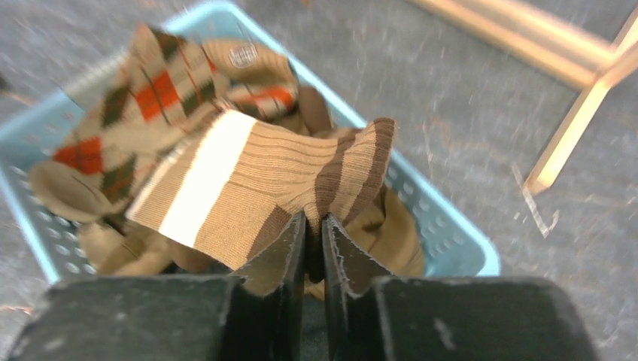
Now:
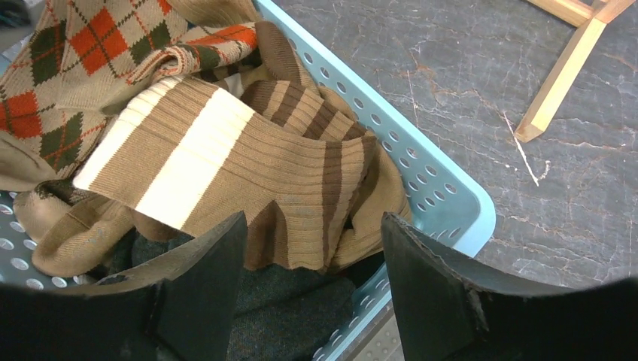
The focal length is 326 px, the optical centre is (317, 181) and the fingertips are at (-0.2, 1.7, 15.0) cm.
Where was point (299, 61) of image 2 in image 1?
[331, 119]
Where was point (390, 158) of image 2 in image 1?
[404, 205]
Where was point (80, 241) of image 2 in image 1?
[131, 269]
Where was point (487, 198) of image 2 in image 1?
[493, 250]
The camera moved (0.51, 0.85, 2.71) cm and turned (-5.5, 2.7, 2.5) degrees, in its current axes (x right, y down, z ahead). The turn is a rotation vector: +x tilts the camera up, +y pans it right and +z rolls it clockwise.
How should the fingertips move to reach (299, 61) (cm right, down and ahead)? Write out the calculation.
In image 1: (331, 119)
Lens distortion: small
Corrected for the turn = (331, 119) rotated by (5.5, -2.7, -2.5) degrees = (312, 86)
Disparity in y = 86 - 61 = 25 px
Pixels from centre = 86 - 181 = -95 px
Depth = (focal length * move down - pixels from centre * move ahead) / disparity = (326 * 0.85 - (-95) * 2.71) / 25 = (277.1 - (-257.45)) / 25 = 534.55 / 25 = 21.4 cm
Right of the camera = (x - centre x) * depth / focal length = (299 - 317) * 21.4 / 326 = -1.2 cm
Down from the camera = (y - centre y) * depth / focal length = (61 - 181) * 21.4 / 326 = -7.9 cm
From the fingertips = (right, down, depth) - fingertips = (-1.2, -7.9, 21.4) - (-0.2, 1.7, 15.0) = (-1.0, -9.6, 6.4) cm
Between the fingers? no
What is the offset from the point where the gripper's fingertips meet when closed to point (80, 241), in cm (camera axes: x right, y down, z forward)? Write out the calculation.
In image 1: (131, 269)
Lens distortion: small
Corrected for the turn = (131, 269) rotated by (5.5, -2.7, -2.5) degrees = (118, 246)
Disparity in x = 118 - 80 = 38 px
Pixels from centre = 118 - 317 = -199 px
Depth = (focal length * move right - pixels from centre * move ahead) / disparity = (326 * 0.51 - (-199) * 2.71) / 38 = (166.26 - (-539.29)) / 38 = 705.55 / 38 = 18.6 cm
Right of the camera: about -13.7 cm
Down from the camera: about 3.4 cm
From the fingertips = (right, down, depth) - fingertips = (-13.7, 3.4, 18.6) - (-0.2, 1.7, 15.0) = (-13.5, 1.7, 3.6) cm
Between the fingers? no
